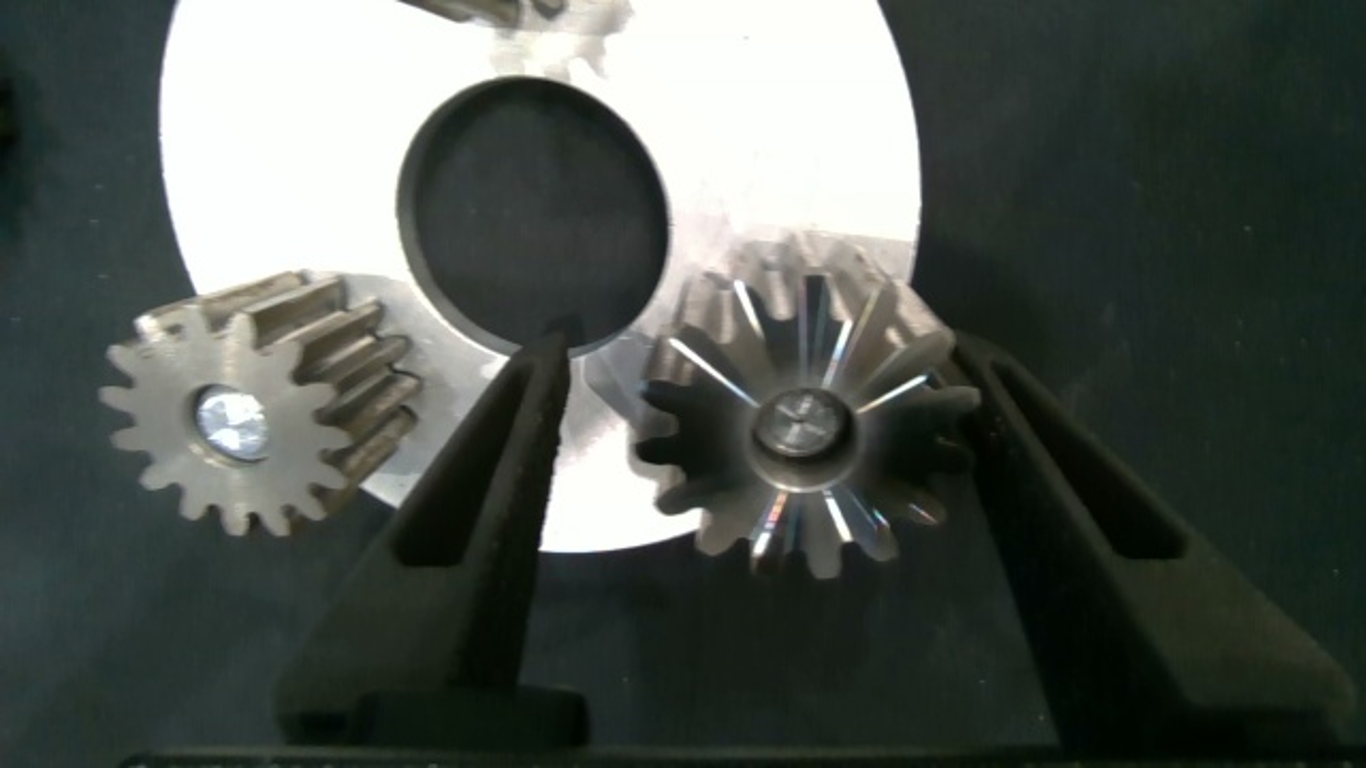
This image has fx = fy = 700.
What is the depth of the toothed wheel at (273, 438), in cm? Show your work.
Physical span ≈ 4.0 cm
Opposite edges: (231, 290), (297, 520)
Apparent span = √((297 - 231)² + (520 - 290)²) = 239 px
Distance = focal length × physical span / apparent span = 700 × 4.0 / 239 = 11.7 cm
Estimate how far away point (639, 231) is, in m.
0.132
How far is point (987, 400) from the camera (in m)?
0.104
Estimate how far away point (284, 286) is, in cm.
12.3
